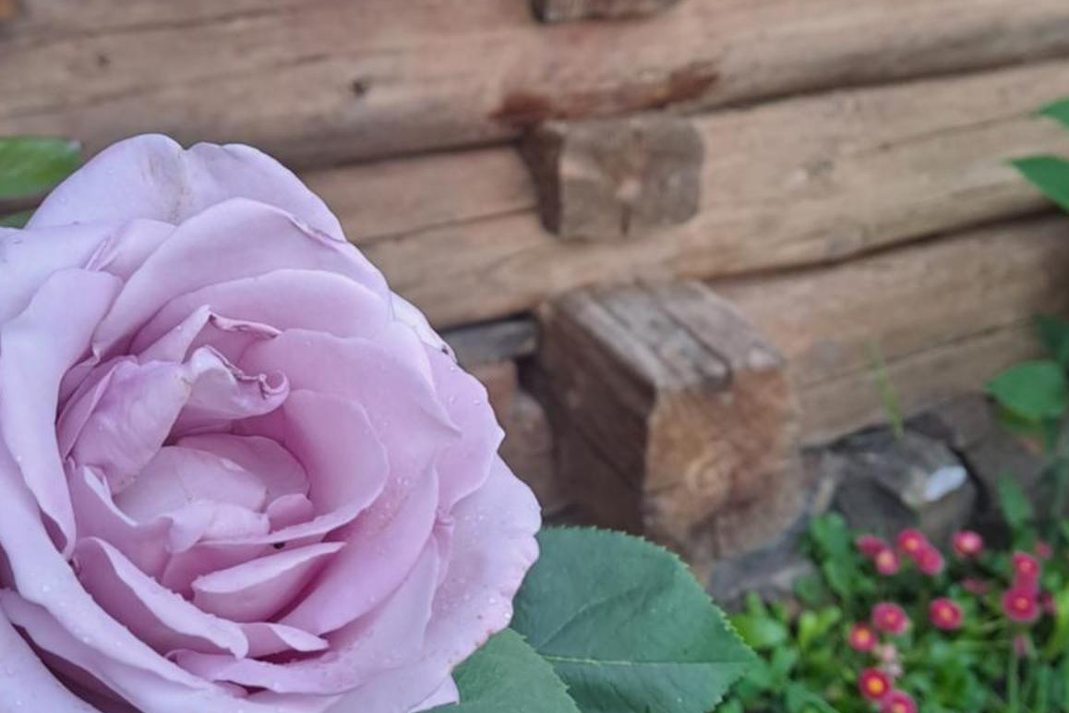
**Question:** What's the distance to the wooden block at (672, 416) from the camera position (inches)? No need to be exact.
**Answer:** That's 60 in.

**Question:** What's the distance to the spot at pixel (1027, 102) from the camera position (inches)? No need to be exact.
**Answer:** That's 77 in.

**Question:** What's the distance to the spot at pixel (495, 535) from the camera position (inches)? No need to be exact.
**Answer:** That's 32 in.

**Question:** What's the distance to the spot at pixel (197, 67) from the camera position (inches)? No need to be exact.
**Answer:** That's 57 in.

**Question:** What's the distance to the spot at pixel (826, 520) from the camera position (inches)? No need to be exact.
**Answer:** That's 78 in.

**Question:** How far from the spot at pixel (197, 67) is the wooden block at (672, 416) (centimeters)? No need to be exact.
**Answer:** Just about 46 cm.

